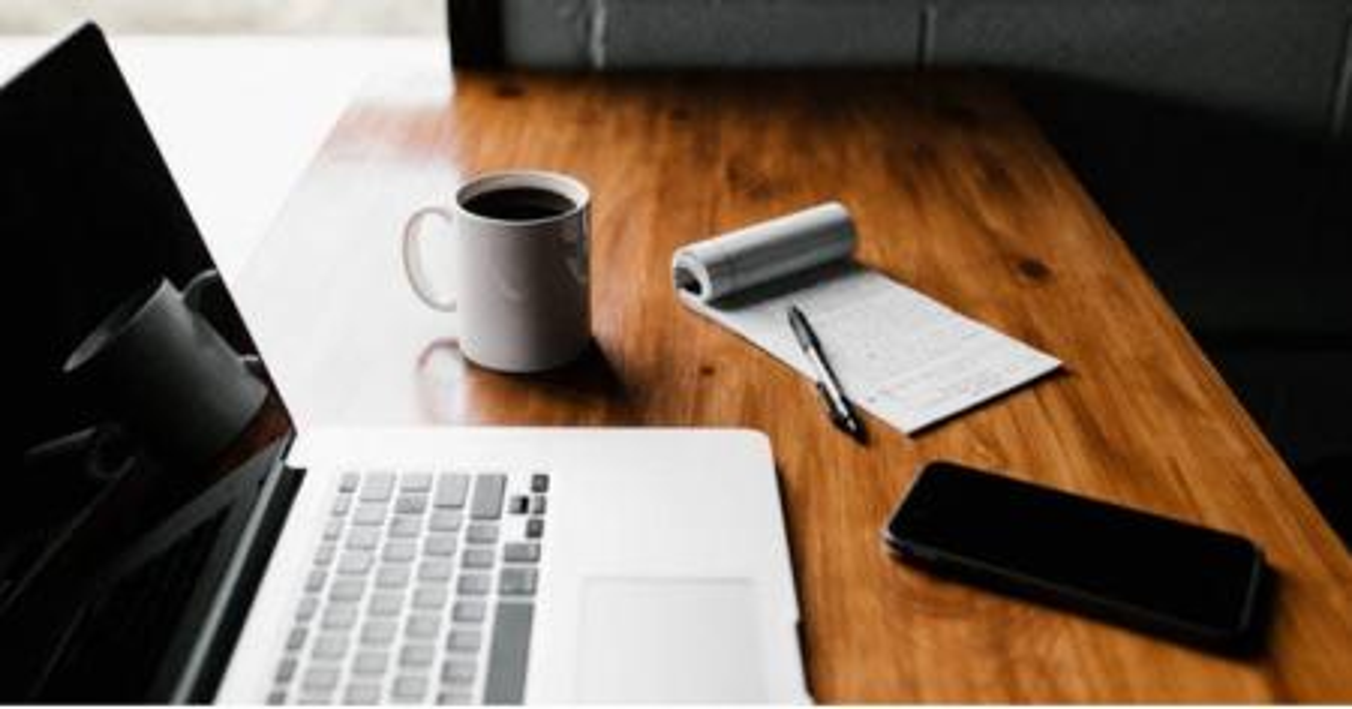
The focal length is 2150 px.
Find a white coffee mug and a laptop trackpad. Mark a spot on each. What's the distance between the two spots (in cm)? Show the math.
White coffee mug: pixel (512, 268), depth ≈ 97.2 cm
Laptop trackpad: pixel (671, 641), depth ≈ 82.1 cm
Difference across the image ≈ 16.5 cm
Depth difference = 97.2 - 82.1 = 15.1 cm
Total distance = √(difference across the image² + depth difference²) = √(16.5² + 15.1²) = 22.4 cm
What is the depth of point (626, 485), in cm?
91.0
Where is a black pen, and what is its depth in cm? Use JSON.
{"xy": [824, 377], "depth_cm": 99.3}
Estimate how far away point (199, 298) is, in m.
0.92
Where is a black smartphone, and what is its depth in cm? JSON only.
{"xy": [1083, 554], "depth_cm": 86.0}
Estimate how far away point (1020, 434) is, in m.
0.96
